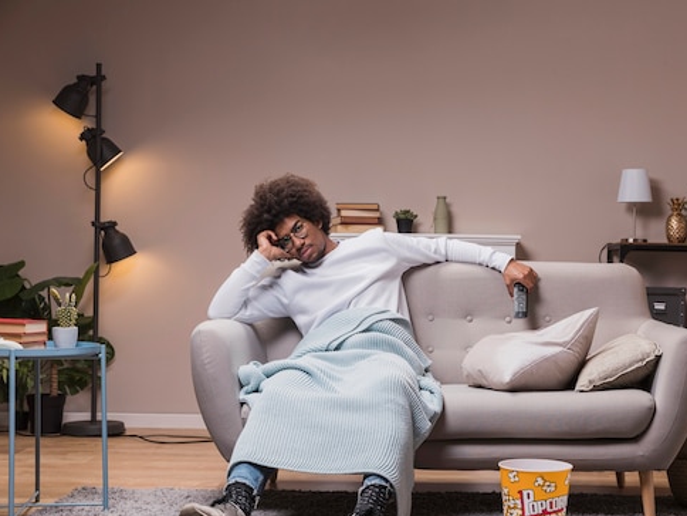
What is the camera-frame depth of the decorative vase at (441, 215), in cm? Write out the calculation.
Edge pixels: (442, 195), (442, 234)
Actual span across the line of sight ≈ 17.6 cm
Span in pixels = 234 − 195 = 39 px
Focal length ≈ 1020 px
Distance from the camera = focal length × actual span / span in pixels = 1020 × 17.6 / 39 = 460.3 cm
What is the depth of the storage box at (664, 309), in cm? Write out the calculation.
Edge pixels: (646, 293), (686, 293)
Actual span across the line of sight ≈ 17.9 cm
Span in pixels = 686 − 646 = 40 px
Distance from the camera = focal length × actual span / span in pixels = 1020 × 17.9 / 40 = 456.4 cm
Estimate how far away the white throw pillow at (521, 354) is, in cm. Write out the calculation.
Edge pixels: (462, 372), (593, 337)
Actual span across the line of sight ≈ 38.6 cm
Span in pixels = √((593 − 462)² + (372 − 337)²) = 136 px
Distance from the camera = focal length × actual span / span in pixels = 1020 × 38.6 / 136 = 289.5 cm
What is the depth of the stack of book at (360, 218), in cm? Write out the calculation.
Edge pixels: (332, 219), (382, 219)
Actual span across the line of sight ≈ 22.6 cm
Span in pixels = 382 − 332 = 50 px
Distance from the camera = focal length × actual span / span in pixels = 1020 × 22.6 / 50 = 461.0 cm
